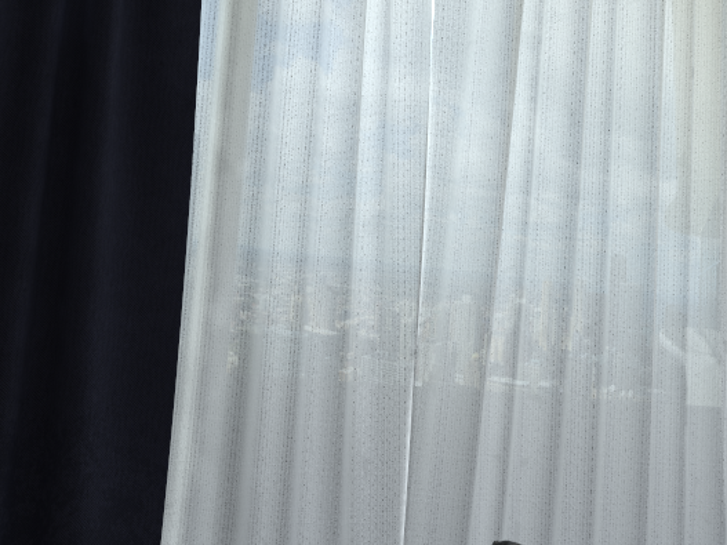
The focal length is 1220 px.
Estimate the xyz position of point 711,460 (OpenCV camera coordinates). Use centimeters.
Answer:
(94, 51, 328)

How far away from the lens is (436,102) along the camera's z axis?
3.10 meters

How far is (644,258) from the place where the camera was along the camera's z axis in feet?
10.6

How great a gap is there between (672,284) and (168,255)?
141 centimetres

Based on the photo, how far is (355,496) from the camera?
2956 millimetres

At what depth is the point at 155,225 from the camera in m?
2.75

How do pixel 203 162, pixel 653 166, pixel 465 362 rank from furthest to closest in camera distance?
1. pixel 653 166
2. pixel 465 362
3. pixel 203 162

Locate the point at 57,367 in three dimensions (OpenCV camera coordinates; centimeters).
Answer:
(-65, 20, 267)

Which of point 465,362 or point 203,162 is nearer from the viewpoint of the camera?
point 203,162

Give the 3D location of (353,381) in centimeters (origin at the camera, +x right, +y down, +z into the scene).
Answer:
(-2, 26, 298)

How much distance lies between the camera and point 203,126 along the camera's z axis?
286 cm

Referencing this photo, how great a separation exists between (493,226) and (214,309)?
73 centimetres

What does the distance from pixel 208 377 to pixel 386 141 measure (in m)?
0.72

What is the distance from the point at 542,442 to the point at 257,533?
0.76 metres

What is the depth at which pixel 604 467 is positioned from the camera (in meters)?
3.23

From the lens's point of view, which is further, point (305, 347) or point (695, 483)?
point (695, 483)

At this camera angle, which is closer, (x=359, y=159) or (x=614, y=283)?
(x=359, y=159)

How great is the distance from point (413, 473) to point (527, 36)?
3.90ft

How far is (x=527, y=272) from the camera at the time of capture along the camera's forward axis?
3.19 meters

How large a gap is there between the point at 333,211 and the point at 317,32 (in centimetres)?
44

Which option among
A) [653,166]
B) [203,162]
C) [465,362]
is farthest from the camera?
[653,166]

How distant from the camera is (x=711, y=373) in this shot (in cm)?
331

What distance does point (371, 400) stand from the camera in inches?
117
